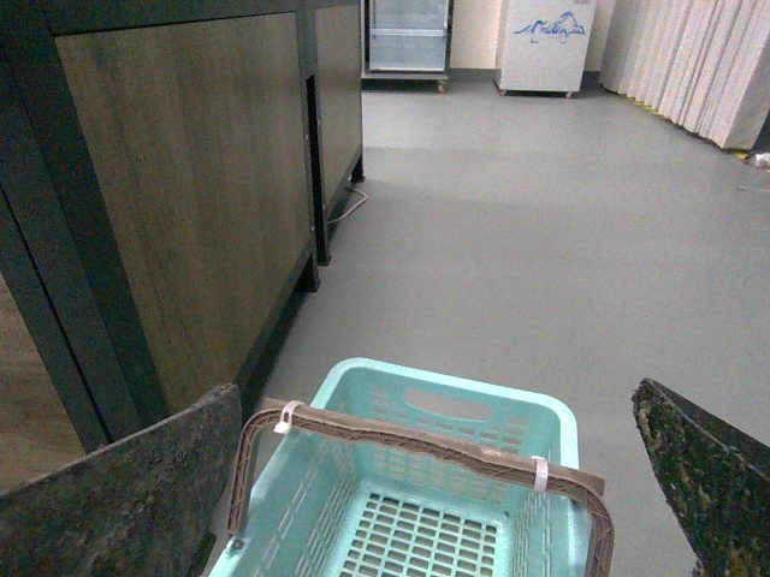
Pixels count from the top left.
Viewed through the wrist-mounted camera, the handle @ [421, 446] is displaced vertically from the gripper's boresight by 19.8 cm down.
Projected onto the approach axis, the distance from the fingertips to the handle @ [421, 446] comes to 16.7 cm.
